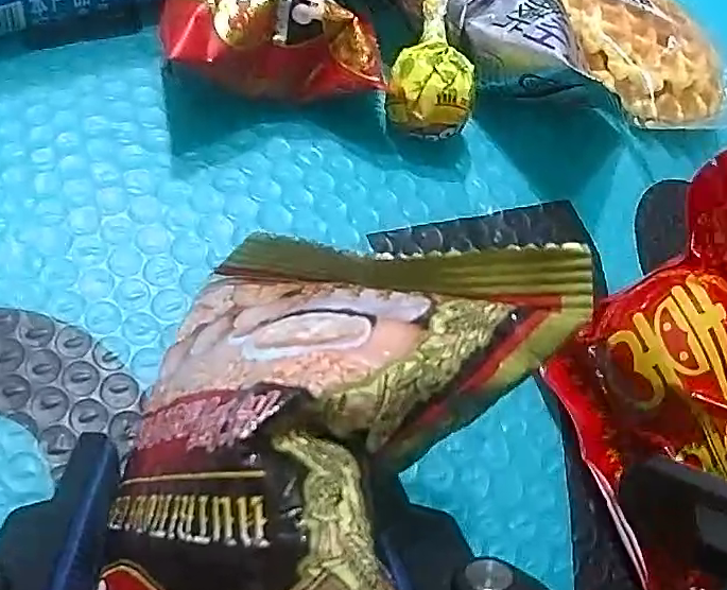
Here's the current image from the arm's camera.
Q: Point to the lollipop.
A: (428, 86)
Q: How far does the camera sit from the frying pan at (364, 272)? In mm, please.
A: not in this picture
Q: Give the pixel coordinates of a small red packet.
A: (267, 31)
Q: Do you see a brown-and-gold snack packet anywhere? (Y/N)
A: Y
